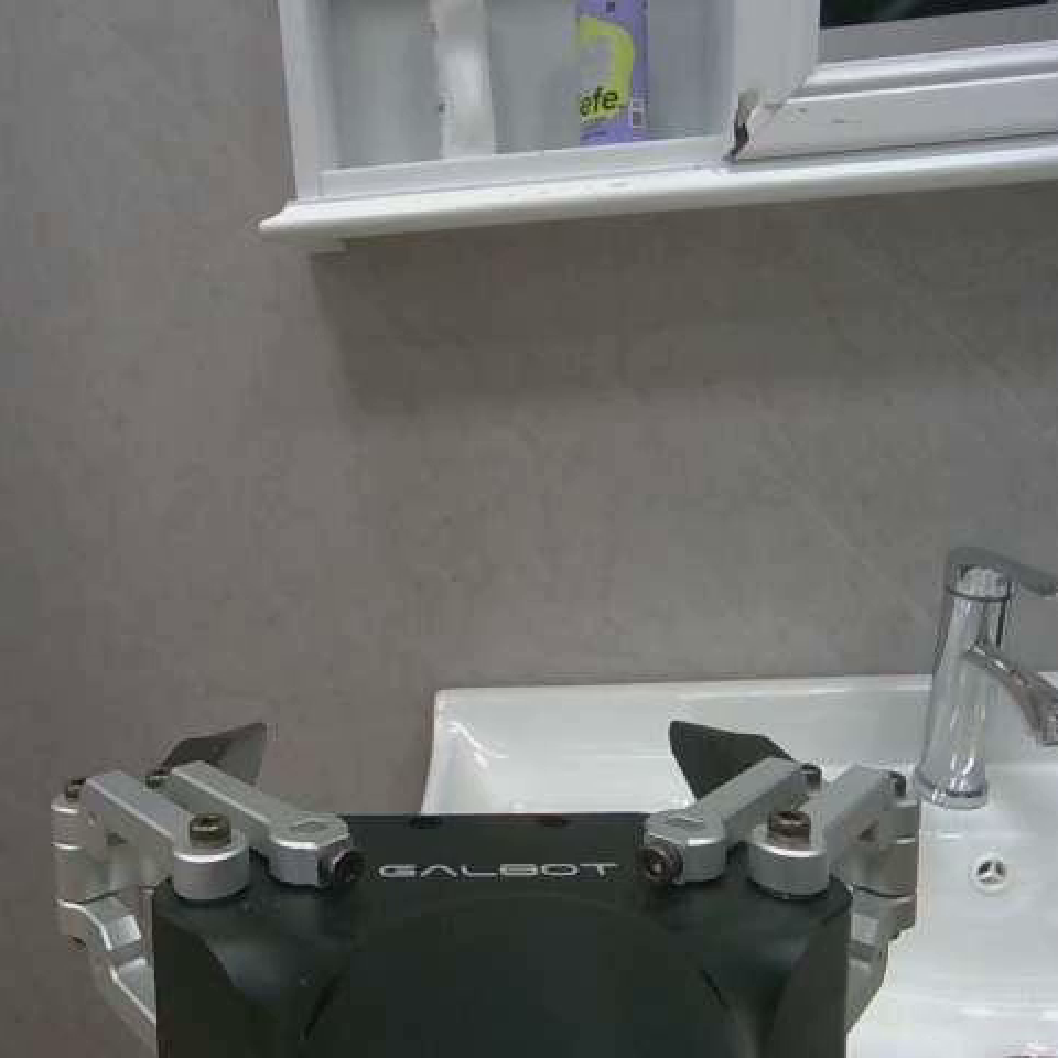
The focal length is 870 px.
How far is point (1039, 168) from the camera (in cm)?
51.3
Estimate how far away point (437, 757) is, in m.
0.69
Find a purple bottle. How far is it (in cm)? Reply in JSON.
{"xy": [600, 109], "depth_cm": 55.6}
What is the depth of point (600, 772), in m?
0.69
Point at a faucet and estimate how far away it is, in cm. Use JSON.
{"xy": [981, 578], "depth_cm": 59.2}
